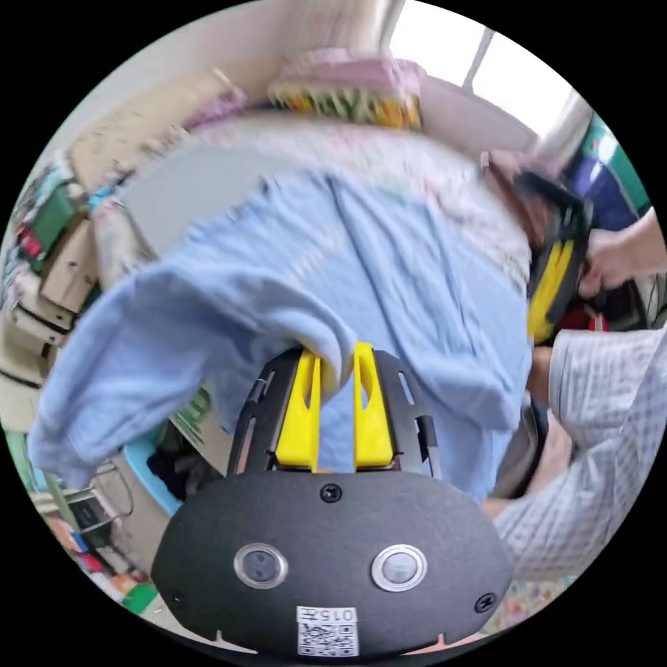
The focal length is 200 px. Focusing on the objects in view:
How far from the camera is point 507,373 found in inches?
14.84
